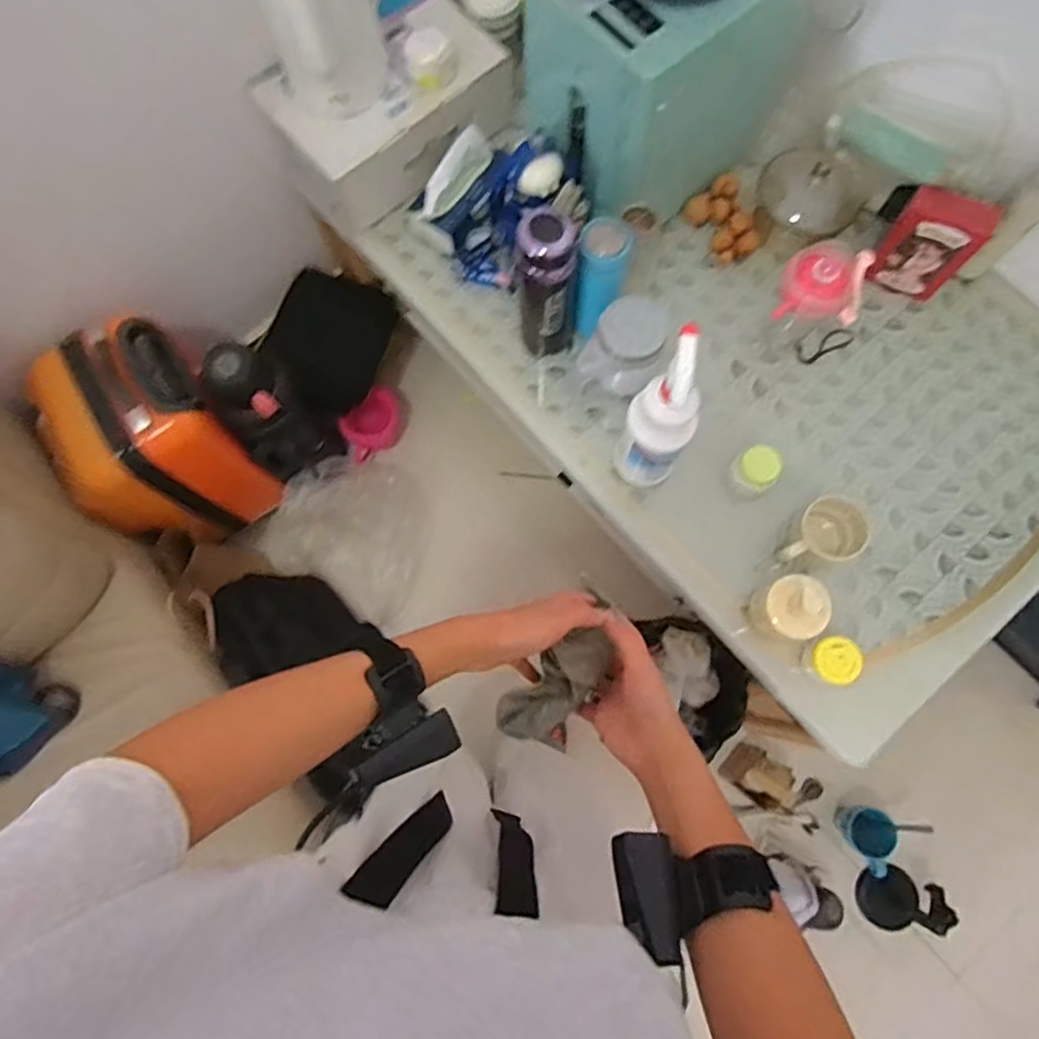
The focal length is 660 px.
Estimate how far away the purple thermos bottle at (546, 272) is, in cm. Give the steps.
Endpoints: (546, 205), (541, 358)
Physical span ≈ 20.6 cm
Span in the image = √((546 − 541)² + (358 − 205)²) = 153 px
Depth = focal length × physical span ÷ span in the image = 660 × 20.6 ÷ 153 = 88.9 cm
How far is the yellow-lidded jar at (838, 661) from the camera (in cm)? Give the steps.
Endpoints: (804, 661), (864, 661)
Physical span ≈ 7.9 cm
Span in the image = 864 − 804 = 60 px
Depth = focal length × physical span ÷ span in the image = 660 × 7.9 ÷ 60 = 86.9 cm
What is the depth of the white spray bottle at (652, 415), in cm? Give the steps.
Endpoints: (699, 330), (614, 468)
Physical span ≈ 19.9 cm
Span in the image = √((699 − 614)² + (468 − 330)²) = 162 px
Depth = focal length × physical span ÷ span in the image = 660 × 19.9 ÷ 162 = 81.1 cm
